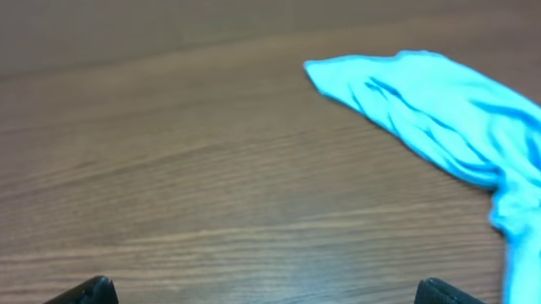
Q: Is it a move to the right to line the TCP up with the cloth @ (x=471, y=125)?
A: Yes
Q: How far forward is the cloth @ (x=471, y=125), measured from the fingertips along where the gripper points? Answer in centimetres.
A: 25.6
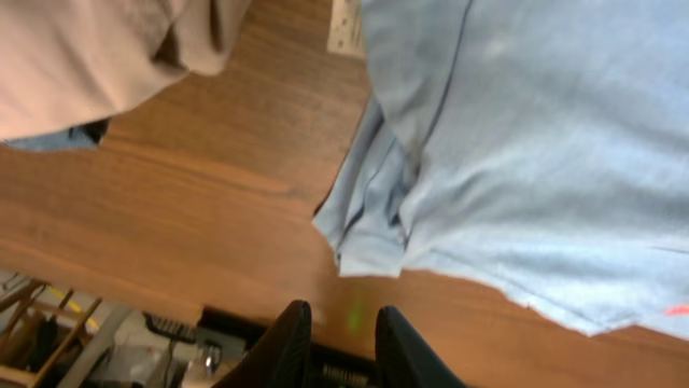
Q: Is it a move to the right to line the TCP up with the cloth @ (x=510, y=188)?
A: Yes
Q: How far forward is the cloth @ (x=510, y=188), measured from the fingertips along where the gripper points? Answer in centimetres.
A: 6.5
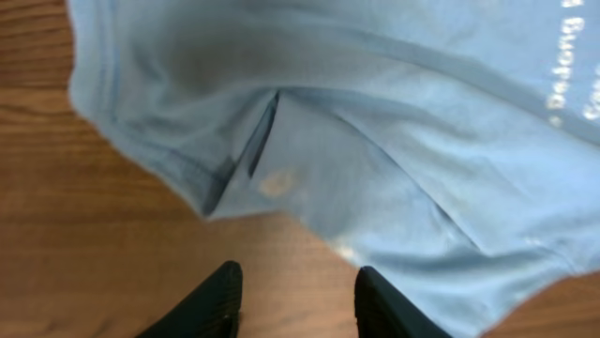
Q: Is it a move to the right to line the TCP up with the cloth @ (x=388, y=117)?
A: Yes
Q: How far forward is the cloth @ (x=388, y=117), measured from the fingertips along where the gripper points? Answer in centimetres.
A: 8.3
